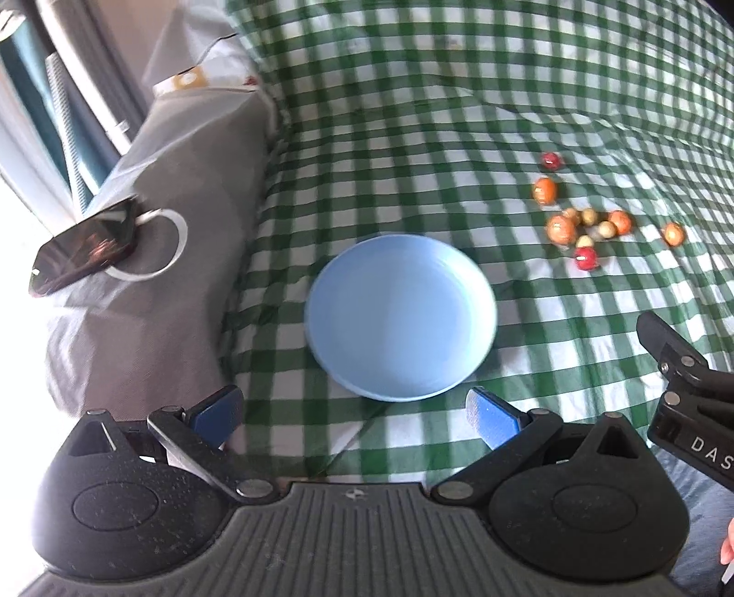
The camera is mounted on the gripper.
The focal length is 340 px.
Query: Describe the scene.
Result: A gripper with two open jaws faces a surface covered in green and white checked cloth. An empty dish sits in the middle, with small red, orange and tan round items scattered to the upper right. On the left, a dark phone-like device and a white loop rest on grey fabric.
Query: Is the surface at x=538, y=133 less than 20 cm out from the lens? (Y/N)
Result: N
Query: How much further from the lens than the empty pale-blue round plate at x=399, y=317 is the surface at x=288, y=49? Report lengths in centimeters.
Result: 12.3 cm
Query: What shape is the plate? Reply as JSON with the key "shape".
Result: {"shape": "round"}
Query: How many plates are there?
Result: Just one.
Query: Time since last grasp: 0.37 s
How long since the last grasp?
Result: It has been 0.37 s since the last grasp.
